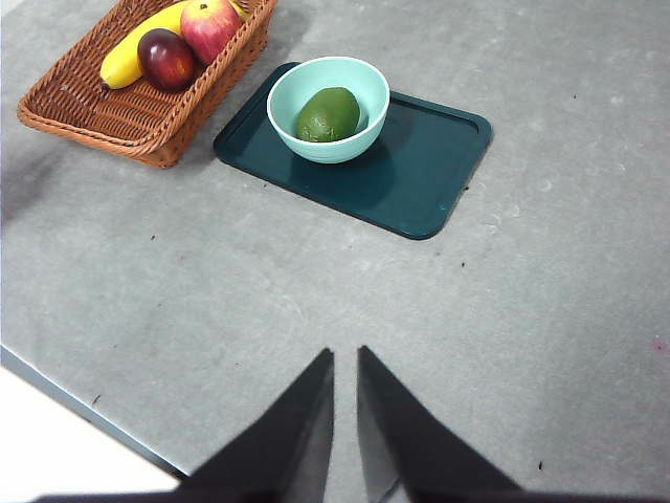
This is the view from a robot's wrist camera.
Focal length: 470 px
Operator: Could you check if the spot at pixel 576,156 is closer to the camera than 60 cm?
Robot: Yes.
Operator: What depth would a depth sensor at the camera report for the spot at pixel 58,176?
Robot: 53.0 cm.
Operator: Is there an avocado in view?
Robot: Yes.
